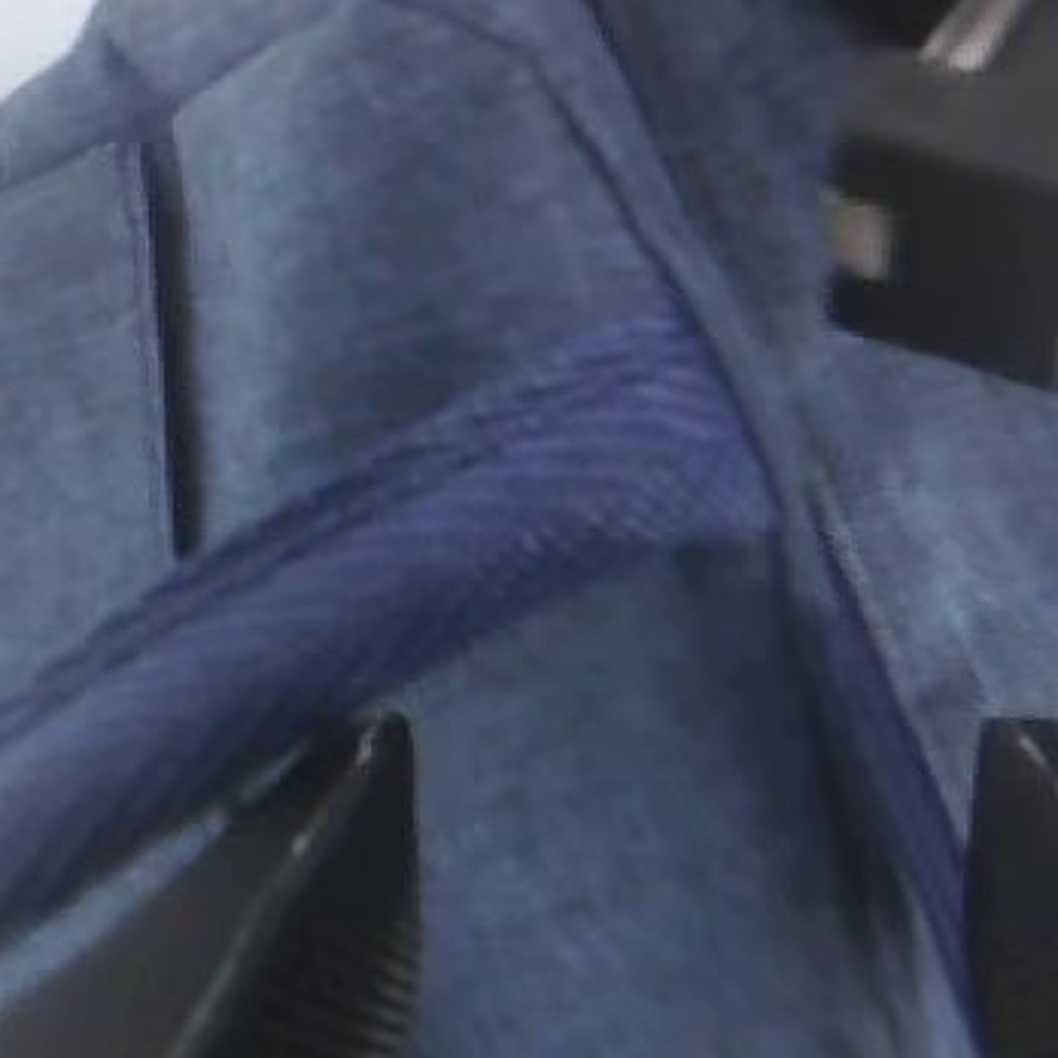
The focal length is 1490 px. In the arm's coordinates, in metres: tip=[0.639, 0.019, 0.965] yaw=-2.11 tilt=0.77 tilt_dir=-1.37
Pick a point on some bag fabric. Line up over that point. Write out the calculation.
Bag fabric: pixel (612, 670)
Spot straight below the gripper: (647, 817)
Gap right in the picture ≈ -0.003 m
Gap up in the picture ≈ 0.012 m
Picture right, in the arm's axes = (cos(yaw), sin(yaw)) = (cos(-2.11), sin(-2.11)) = (-0.513, -0.858)
Picture up, in the arm's axes = (-sin(yaw), cos(yaw)) = (0.858, -0.513)
Move = gap right × picture right + gap up × picture up = -0.003 × (-0.513, -0.858) + 0.012 × (0.858, -0.513) = (0.012, -0.004) m
Target = tip + move = (0.639, 0.019) + (0.012, -0.004) = (0.651, 0.015) m
Length of the move = √(0.012² + (-0.004)²) = 0.013 m
Already lined up (within 0.02 m)? 0.013 < 0.02, so yes
